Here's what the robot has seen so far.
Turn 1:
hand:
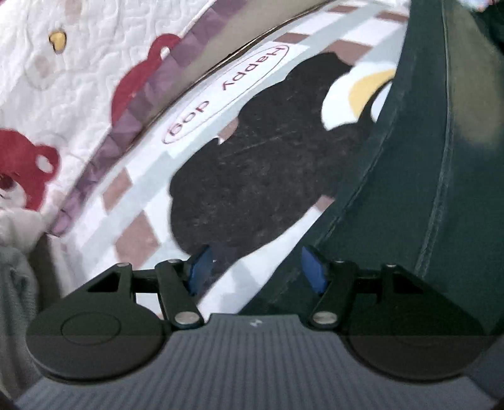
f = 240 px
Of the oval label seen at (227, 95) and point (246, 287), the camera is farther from the oval label seen at (227, 95).
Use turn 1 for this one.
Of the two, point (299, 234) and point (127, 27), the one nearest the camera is point (299, 234).
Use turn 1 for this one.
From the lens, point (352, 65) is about two hundred seventy-three millimetres away.
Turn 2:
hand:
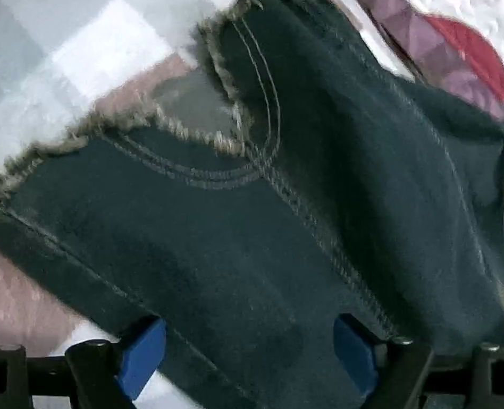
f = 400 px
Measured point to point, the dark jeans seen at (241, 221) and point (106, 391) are one hundred twenty-eight millimetres apart.
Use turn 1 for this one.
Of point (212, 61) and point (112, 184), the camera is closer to point (112, 184).
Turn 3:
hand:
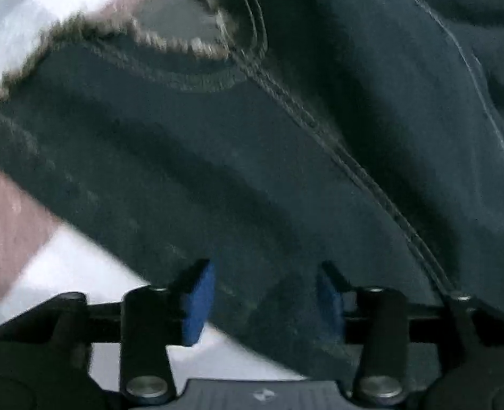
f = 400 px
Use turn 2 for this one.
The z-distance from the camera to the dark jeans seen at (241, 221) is one hundred ninety-four millimetres.
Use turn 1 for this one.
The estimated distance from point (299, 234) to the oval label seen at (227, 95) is two hundred fifty-four millimetres.
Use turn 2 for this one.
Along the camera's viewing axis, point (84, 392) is seventy-one millimetres out.
